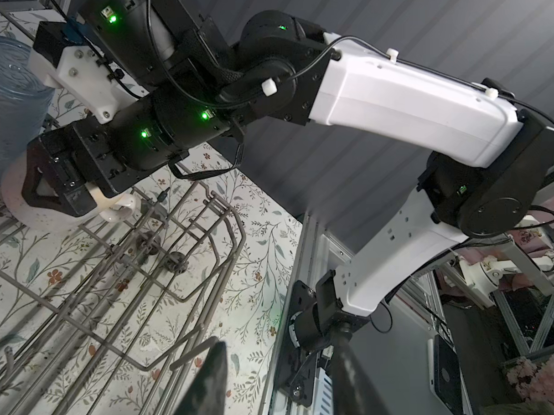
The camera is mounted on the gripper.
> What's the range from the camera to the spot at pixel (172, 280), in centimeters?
46.1 centimeters.
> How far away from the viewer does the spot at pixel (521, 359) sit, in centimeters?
270.6 centimeters.
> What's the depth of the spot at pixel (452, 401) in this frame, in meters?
0.724 meters.
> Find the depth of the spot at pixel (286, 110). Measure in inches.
9.4 inches.
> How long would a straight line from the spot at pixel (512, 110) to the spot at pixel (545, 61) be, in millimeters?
406 millimeters.
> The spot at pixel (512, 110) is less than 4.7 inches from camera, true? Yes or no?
No.
